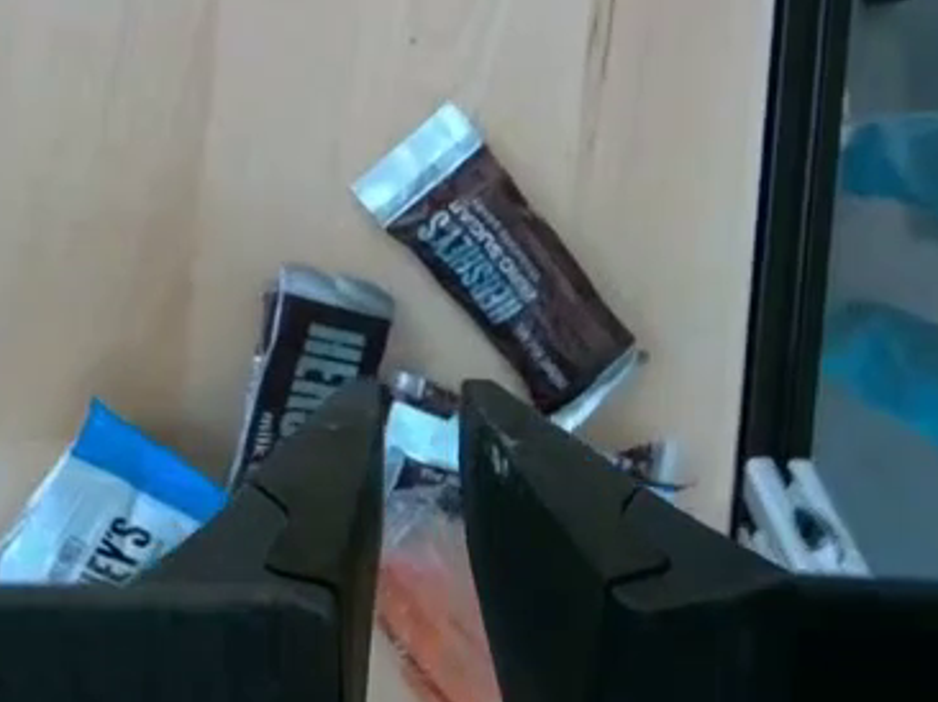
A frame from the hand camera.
Vertically, in the gripper's view, how far is the dark brown candy bar at pixel 439,193 from the jaws' center line, in metres? No need to be exact. Answer: up by 0.01 m
Lateral shift needed to align the end effector with the dark brown candy bar at pixel 439,193, in metres? No need to be exact. Answer: right by 0.01 m
If the end effector travels 0.16 m straight along where it's pointed, does it stop short of the dark brown candy bar at pixel 439,193? (Y/N) Answer: N
